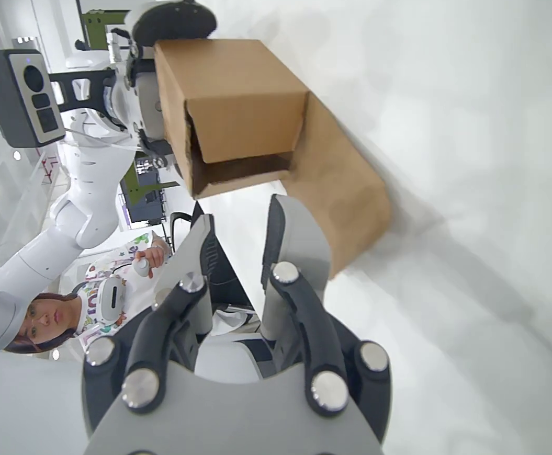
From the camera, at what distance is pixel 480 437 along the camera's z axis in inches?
4.52

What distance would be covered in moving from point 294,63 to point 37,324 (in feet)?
3.039

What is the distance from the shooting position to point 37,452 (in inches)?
10.63

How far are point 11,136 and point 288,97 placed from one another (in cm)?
19.2

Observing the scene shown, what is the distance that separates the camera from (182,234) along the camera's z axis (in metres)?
1.012

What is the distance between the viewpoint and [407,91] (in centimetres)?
10.0

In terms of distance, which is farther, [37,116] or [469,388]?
[37,116]

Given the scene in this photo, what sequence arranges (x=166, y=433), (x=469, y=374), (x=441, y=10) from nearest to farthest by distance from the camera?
1. (x=166, y=433)
2. (x=441, y=10)
3. (x=469, y=374)

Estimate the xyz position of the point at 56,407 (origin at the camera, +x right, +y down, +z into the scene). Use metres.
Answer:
(-0.310, 0.261, 0.314)

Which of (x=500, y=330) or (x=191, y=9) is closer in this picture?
(x=500, y=330)

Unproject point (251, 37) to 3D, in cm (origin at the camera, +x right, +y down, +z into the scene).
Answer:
(-1.9, -15.6, 18.9)

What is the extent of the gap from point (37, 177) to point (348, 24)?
7318mm

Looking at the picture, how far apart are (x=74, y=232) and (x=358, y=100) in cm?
57.4

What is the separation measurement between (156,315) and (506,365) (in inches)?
5.05

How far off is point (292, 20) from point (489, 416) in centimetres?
22.7

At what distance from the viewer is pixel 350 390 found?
6.6cm

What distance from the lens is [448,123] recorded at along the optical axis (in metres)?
0.091

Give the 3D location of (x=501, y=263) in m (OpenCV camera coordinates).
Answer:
(0.078, 0.012, 0.090)

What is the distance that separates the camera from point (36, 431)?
0.282m

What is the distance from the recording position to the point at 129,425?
0.049 metres

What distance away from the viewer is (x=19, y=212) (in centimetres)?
428.5

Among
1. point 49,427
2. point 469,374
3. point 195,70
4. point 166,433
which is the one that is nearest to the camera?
point 166,433

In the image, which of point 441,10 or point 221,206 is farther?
point 221,206
